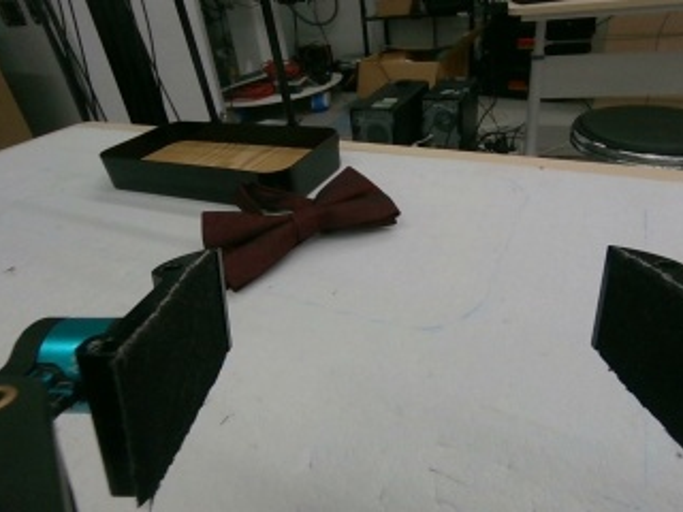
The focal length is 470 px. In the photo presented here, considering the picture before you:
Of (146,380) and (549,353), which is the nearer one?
(146,380)

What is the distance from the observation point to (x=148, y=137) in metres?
0.455

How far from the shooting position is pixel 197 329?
0.287 ft

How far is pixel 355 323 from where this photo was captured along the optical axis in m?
0.228

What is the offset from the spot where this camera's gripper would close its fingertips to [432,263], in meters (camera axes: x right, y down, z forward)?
(0.038, -0.002, 0.151)

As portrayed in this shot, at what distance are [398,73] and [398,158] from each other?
2.358m

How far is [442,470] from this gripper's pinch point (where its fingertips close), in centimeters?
8.4

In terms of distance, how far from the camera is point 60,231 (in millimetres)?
359

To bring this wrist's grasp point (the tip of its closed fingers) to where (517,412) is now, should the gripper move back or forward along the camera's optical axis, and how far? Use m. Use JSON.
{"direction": "forward", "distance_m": 0.060}

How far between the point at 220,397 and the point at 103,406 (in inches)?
5.57

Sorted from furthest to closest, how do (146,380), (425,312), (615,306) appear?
1. (425,312)
2. (615,306)
3. (146,380)

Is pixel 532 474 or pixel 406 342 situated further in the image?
pixel 406 342

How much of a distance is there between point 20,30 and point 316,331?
2396 millimetres

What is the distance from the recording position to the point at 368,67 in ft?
8.776

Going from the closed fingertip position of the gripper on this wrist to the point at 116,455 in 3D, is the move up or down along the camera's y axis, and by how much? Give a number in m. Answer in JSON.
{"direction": "down", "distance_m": 0.021}

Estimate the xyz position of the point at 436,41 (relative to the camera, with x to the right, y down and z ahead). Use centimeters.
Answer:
(63.5, -142.9, 305.3)

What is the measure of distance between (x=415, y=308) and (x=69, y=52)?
130.9 cm

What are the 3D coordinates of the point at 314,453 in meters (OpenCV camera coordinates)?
(-0.010, 0.072, 0.170)

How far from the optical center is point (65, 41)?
117.6 centimetres

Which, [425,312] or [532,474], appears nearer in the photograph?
[532,474]

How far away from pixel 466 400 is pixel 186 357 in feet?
0.426

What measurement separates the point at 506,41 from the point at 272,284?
8.945 feet

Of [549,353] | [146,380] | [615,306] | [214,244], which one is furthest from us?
[214,244]

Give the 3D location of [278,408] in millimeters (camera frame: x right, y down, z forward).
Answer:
(-25, 62, 190)

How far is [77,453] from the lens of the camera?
0.185 m

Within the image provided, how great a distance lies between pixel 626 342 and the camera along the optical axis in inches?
3.42

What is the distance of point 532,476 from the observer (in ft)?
0.494
